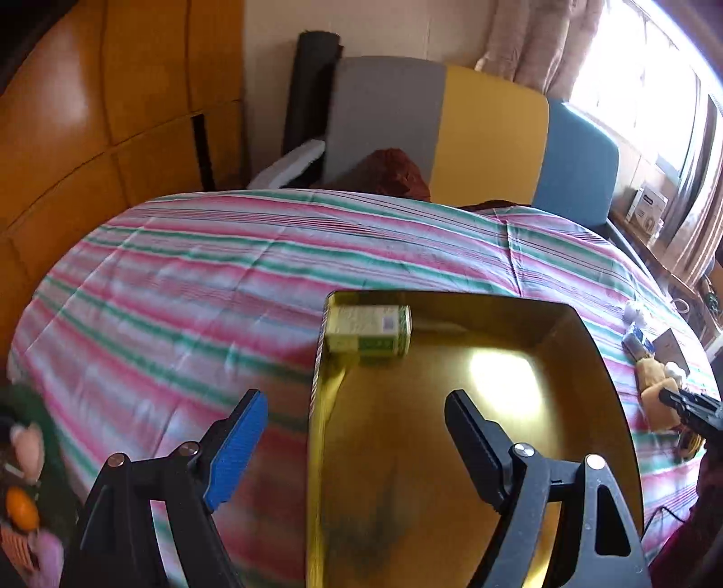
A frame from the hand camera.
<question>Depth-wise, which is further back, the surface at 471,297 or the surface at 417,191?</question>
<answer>the surface at 417,191</answer>
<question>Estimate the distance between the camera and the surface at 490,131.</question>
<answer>27.1 inches</answer>
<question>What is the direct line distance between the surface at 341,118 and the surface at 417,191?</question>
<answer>15.2 inches</answer>
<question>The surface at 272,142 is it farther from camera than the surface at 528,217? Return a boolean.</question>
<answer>true</answer>
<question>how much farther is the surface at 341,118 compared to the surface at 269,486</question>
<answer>23.9 inches</answer>
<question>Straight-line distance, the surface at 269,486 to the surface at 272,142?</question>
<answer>53.8 inches</answer>
